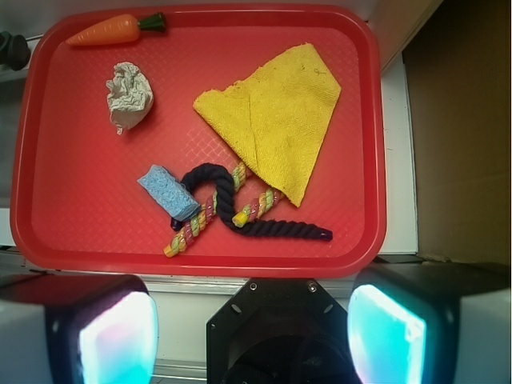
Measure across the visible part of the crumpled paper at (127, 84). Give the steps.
Physical size: about 6.8 cm
Edge pixels: (124, 62), (135, 125)
Apparent size = sqrt((135 - 124)^2 + (125 - 62)^2) = 64 px
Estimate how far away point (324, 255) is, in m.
0.278
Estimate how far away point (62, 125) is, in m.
0.301
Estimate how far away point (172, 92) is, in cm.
29.9
